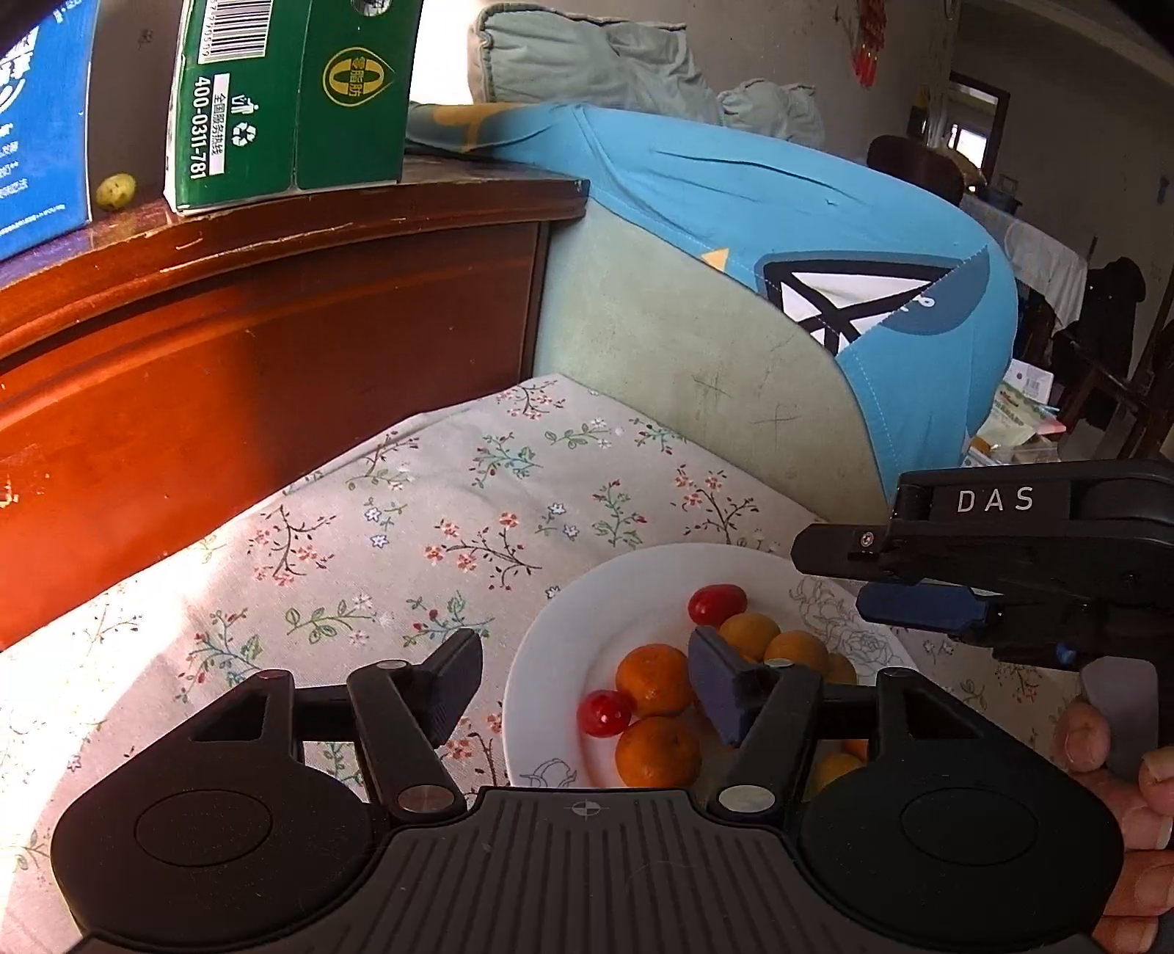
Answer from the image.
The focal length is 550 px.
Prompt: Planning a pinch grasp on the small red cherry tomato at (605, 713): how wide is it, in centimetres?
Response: Something like 2.1 centimetres.

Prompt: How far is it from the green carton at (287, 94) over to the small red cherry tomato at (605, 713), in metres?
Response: Just about 0.293 metres.

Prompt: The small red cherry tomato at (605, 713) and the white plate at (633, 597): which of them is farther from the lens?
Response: The white plate is further.

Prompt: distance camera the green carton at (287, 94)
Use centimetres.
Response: Approximately 15.8 centimetres.

